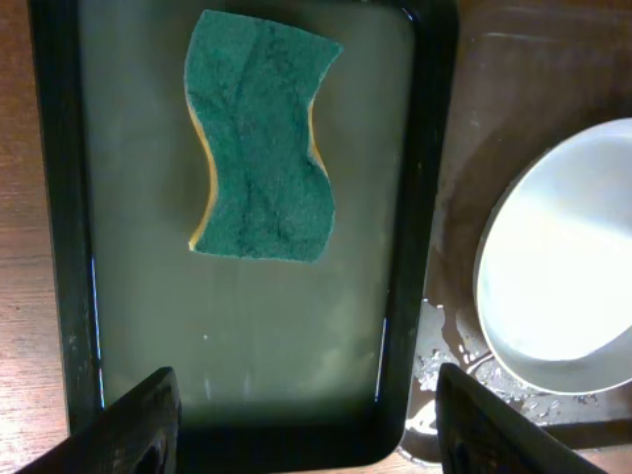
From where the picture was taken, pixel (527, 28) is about 249 millimetres away.
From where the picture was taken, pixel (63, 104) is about 198 millimetres away.
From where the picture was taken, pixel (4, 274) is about 230 millimetres away.
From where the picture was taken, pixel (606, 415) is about 336 millimetres away.
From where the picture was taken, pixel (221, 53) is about 196 millimetres away.
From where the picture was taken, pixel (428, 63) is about 227 millimetres away.
